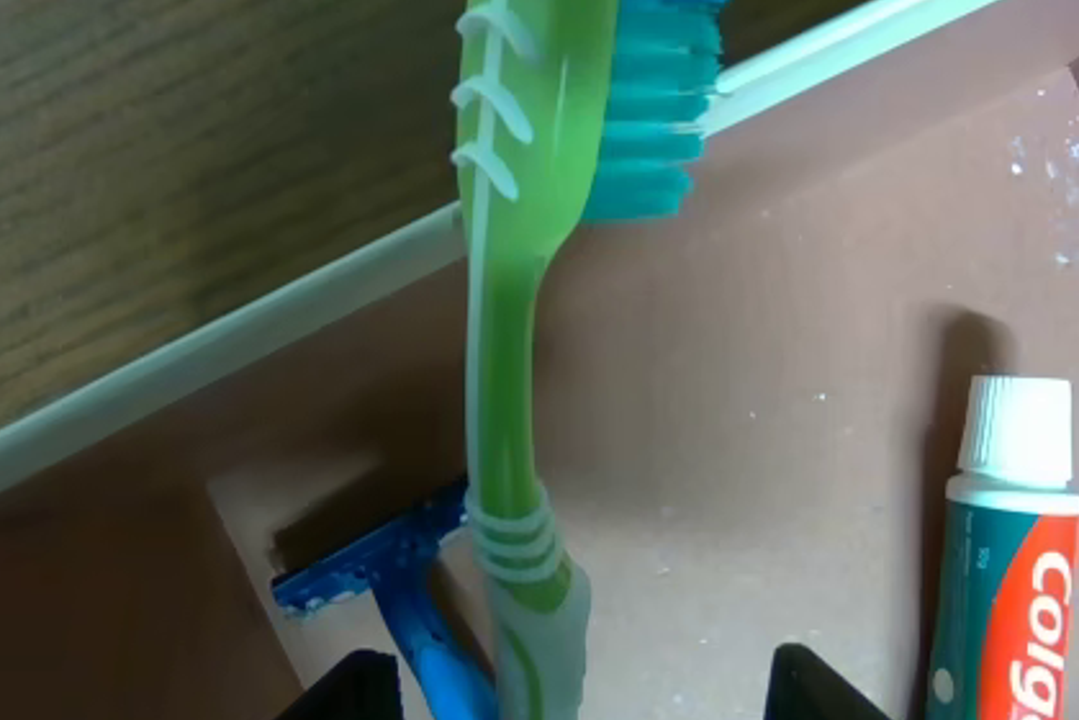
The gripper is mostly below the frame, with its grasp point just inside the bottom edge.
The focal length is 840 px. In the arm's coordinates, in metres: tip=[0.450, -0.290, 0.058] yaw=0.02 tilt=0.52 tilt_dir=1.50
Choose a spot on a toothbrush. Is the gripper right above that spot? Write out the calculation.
Toothbrush: at (587, 24)
Where the gripper would land: (540, 594)
Offset right in the picture ≈ 0.000 m
Offset up in the picture ≈ 0.063 m
Picture right, in the arm's axes = (cos(yaw), sin(yaw)) = (cos(0.02), sin(0.02)) = (1.000, 0.020)
Picture up, in the arm's axes = (-sin(yaw), cos(yaw)) = (-0.020, 1.000)
Move = offset right * picture right + offset up * picture up = 0.000 * (1.000, 0.020) + 0.063 * (-0.020, 1.000) = (-0.001, 0.063) m
Target = tip + move = (0.450, -0.290) + (-0.001, 0.063) = (0.449, -0.227) m
Length of the move = sqrt((-0.001)^2 + 0.063^2) = 0.063 m
Lined up (within 0.02 m)? 0.063 >= 0.02, so no
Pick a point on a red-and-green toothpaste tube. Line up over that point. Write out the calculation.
Red-and-green toothpaste tube: at (998, 698)
Where the gripper would land: (540, 594)
Offset right in the picture ≈ 0.076 m
Offset up in the picture ≈ -0.013 m
Picture right, in the arm's axes = (cos(yaw), sin(yaw)) = (cos(0.02), sin(0.02)) = (1.000, 0.020)
Picture up, in the arm's axes = (-sin(yaw), cos(yaw)) = (-0.020, 1.000)
Move = offset right * picture right + offset up * picture up = 0.076 * (1.000, 0.020) + (-0.013) * (-0.020, 1.000) = (0.076, -0.011) m
Target = tip + move = (0.450, -0.290) + (0.076, -0.011) = (0.526, -0.301) m
Length of the move = sqrt(0.076^2 + (-0.011)^2) = 0.077 m
Lined up before moving (within 0.02 m)? 0.077 >= 0.02, so no
